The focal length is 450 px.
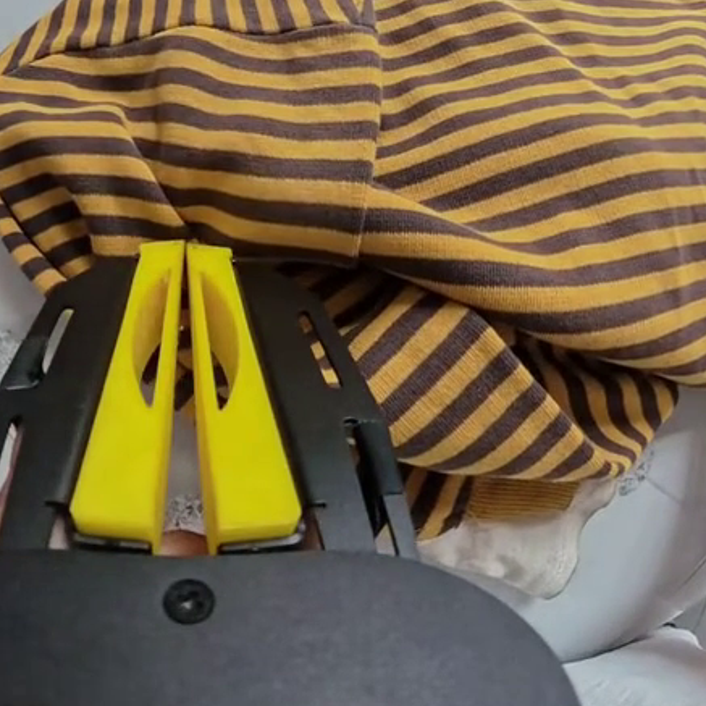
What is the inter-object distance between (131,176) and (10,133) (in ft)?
0.172

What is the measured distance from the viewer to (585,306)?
13.3 cm

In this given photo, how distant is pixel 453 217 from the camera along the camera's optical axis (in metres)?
0.149

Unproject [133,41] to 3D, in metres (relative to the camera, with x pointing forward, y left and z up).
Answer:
(0.127, 0.076, 0.115)

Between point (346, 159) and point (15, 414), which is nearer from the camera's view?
point (15, 414)

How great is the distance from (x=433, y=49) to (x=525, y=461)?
154 mm

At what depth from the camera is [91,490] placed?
0.061 m

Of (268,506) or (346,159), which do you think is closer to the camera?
(268,506)

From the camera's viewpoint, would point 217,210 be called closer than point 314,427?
No

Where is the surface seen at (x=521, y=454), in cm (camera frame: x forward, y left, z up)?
(13.6, -5.1, -3.1)

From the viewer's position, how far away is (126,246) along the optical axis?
131 mm

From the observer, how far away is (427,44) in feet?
0.527

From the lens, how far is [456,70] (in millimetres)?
161

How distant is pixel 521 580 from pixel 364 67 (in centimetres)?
19.2

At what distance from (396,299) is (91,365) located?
9.0 cm

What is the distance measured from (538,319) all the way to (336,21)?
0.115m

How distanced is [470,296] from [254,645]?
0.339 ft

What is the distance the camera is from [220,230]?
0.133 meters

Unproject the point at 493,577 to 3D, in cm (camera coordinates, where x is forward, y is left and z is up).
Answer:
(16.5, -5.7, -8.5)

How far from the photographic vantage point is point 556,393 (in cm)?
16.1

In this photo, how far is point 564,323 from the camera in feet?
0.435
